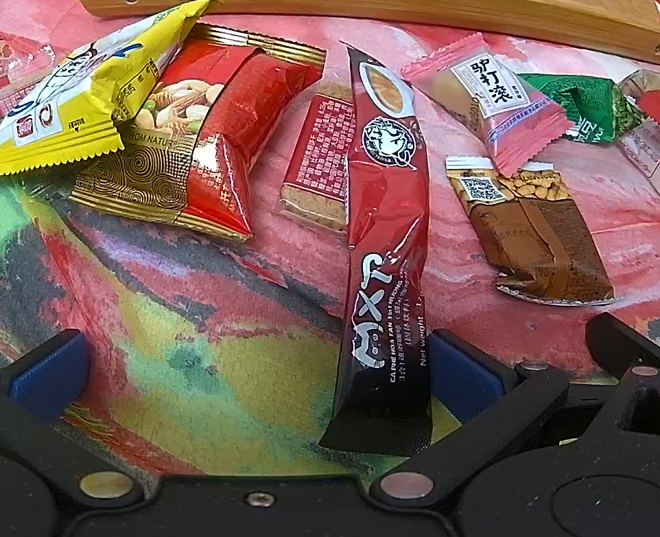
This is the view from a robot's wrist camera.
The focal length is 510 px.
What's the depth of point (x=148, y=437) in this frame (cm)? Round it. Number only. 13
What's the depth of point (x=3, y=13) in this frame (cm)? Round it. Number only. 23
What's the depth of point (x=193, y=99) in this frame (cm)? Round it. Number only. 15
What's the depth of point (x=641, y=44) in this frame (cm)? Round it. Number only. 25
